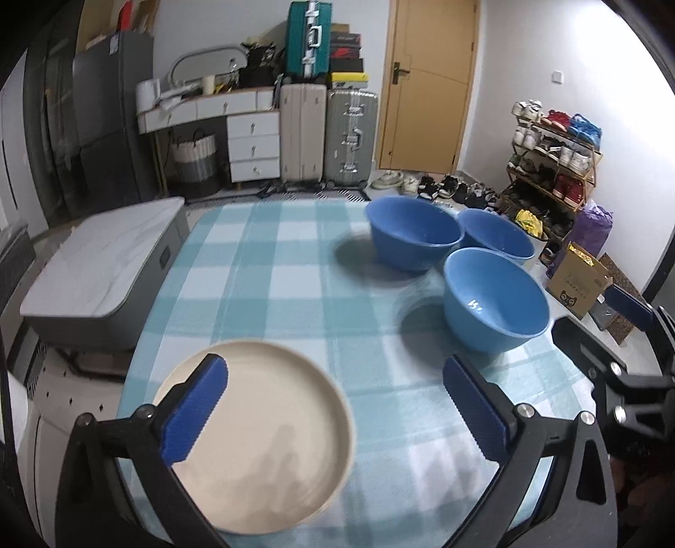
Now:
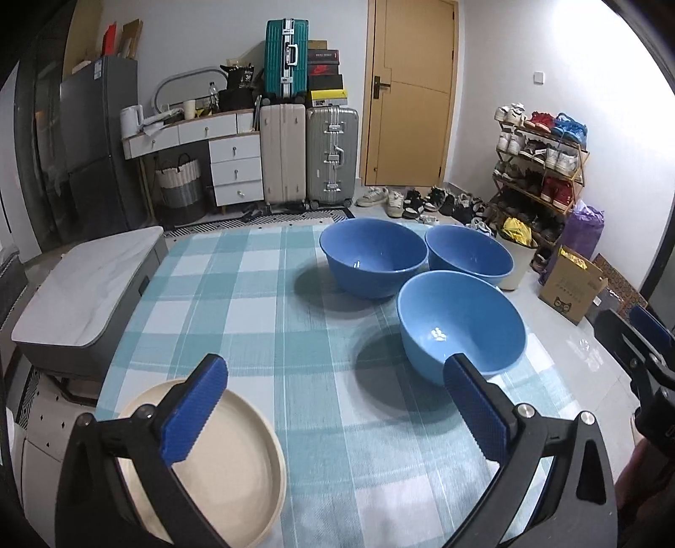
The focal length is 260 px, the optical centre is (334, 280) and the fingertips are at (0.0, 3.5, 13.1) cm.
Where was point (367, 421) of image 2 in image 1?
[416, 381]
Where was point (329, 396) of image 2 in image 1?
[379, 358]
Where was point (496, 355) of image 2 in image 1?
[523, 328]
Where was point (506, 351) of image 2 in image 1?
[532, 324]
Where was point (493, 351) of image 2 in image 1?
[520, 325]
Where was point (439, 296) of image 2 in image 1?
[476, 271]
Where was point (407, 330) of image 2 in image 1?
[455, 297]
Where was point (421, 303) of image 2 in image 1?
[462, 275]
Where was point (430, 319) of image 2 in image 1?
[469, 291]
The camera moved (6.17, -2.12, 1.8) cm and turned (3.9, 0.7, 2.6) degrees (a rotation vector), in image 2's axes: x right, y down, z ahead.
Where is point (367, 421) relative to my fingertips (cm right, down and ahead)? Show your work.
Match in image 1: (416, 381)
Lens distortion: too large to triangulate
Depth ≈ 25.4 cm
Right of the camera ≈ 3.6 cm
Down from the camera ≈ 15.6 cm
Offset = (right, down, depth) - fingertips = (3.6, 15.6, 25.4) - (0.0, 3.5, 13.1) = (3.6, 12.1, 12.3) cm
Between the fingers? no
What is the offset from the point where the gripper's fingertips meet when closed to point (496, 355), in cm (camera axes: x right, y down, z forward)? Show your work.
Match in image 1: (523, 328)
Lens distortion: too large to triangulate
Depth ≈ 27.3 cm
Right of the camera ≈ 20.5 cm
Down from the camera ≈ 9.6 cm
Offset = (right, down, depth) - fingertips = (20.5, 9.6, 27.3) - (0.0, 3.5, 13.1) = (20.5, 6.1, 14.2) cm
Between the fingers? no
